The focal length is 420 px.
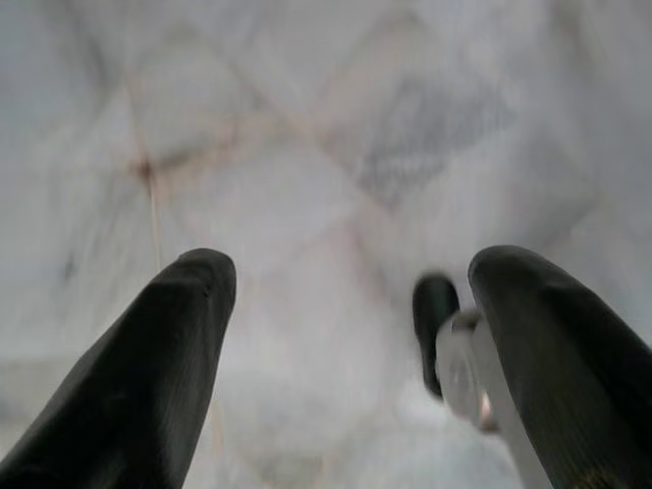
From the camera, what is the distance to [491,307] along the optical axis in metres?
0.091

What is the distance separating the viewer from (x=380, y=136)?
64.6cm

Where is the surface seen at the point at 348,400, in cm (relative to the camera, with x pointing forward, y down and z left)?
(65.5, 24.3, -3.1)

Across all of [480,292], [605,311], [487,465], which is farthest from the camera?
[487,465]

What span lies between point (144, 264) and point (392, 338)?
41.6cm

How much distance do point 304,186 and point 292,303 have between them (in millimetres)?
184

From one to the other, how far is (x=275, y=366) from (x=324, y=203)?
0.885ft

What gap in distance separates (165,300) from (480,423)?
0.989 feet

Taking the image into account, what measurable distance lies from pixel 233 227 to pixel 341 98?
265 mm

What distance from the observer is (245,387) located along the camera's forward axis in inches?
26.21

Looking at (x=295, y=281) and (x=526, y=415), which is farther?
(x=295, y=281)

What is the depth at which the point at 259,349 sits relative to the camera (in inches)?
26.17

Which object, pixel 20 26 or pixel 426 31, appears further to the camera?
pixel 20 26

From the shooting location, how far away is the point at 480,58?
0.641 m

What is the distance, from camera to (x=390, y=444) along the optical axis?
25.66 inches

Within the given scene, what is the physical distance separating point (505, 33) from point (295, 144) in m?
0.367

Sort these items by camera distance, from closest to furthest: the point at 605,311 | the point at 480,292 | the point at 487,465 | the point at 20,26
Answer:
1. the point at 605,311
2. the point at 480,292
3. the point at 487,465
4. the point at 20,26

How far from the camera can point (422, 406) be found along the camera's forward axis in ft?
2.121

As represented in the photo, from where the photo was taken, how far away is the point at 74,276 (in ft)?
2.262

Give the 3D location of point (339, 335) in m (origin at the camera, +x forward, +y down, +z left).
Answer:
(0.656, 0.141, -0.016)

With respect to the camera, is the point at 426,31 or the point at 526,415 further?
the point at 426,31

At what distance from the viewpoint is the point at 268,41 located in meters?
0.660

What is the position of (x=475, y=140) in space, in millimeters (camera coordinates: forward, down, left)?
(639, -163, -224)
